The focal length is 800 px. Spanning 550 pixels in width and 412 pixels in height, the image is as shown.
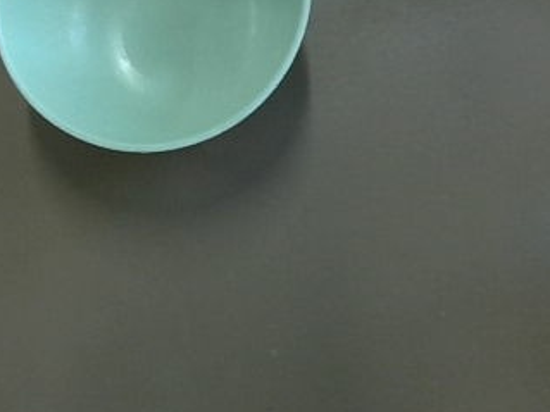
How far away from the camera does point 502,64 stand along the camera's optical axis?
14.20 inches

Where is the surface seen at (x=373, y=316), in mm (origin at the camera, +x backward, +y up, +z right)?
(-358, -49, 43)

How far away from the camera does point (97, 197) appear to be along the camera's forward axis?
1.230 feet

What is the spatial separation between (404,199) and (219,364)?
0.112 m

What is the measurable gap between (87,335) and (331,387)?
115mm

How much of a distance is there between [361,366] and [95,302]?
4.91 inches

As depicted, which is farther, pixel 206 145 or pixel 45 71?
pixel 206 145

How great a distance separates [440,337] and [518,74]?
122 mm

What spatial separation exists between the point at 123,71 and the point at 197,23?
4.2 cm

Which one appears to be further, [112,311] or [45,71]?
[112,311]

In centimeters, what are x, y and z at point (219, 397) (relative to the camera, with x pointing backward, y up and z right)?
(-36.2, -8.6, -2.5)

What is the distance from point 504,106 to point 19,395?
0.848 feet

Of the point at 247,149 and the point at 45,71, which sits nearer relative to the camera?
the point at 45,71

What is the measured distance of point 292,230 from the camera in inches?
14.33

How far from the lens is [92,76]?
1.187 ft

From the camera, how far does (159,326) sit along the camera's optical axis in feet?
1.203

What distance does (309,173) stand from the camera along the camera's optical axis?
365mm

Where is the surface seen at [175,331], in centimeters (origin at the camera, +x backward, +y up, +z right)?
(-36.6, -5.7, -4.6)

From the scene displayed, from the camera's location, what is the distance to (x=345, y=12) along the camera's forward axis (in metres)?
0.369

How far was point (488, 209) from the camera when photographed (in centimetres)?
35.6

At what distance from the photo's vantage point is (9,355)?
37.3 centimetres
